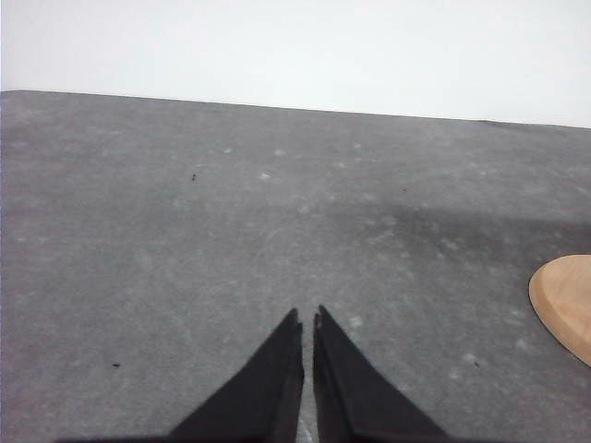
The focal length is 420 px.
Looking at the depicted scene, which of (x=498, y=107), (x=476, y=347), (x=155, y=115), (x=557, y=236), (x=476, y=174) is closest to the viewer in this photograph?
(x=476, y=347)

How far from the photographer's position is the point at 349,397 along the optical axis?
0.080 meters

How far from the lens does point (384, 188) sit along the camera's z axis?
1.592ft

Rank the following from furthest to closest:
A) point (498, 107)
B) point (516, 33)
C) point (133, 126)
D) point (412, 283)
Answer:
point (498, 107) > point (516, 33) > point (133, 126) > point (412, 283)

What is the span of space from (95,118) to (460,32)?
0.568m

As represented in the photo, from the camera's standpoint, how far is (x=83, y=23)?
0.631 meters

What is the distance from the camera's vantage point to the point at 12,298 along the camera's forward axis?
0.287 meters

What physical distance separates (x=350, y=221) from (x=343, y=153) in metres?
0.177

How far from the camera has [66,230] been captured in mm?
360

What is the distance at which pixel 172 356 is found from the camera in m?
0.257

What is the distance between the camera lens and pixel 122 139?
53.7 cm

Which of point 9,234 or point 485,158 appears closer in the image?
point 9,234

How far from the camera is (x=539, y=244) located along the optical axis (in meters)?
0.409

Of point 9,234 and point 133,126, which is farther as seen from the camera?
point 133,126

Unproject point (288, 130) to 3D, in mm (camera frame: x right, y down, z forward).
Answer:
(-28, -135, 625)

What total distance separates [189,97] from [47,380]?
1.813 ft

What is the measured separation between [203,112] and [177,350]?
1.583 ft

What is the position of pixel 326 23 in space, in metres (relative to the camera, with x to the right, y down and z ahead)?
(0.029, -0.306, 0.652)

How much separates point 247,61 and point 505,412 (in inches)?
23.76

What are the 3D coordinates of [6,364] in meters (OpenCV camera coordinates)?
(-0.173, 0.083, 0.242)

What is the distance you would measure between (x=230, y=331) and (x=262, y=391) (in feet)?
0.670

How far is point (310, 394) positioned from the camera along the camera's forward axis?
0.793ft

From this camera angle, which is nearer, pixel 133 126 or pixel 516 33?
pixel 133 126
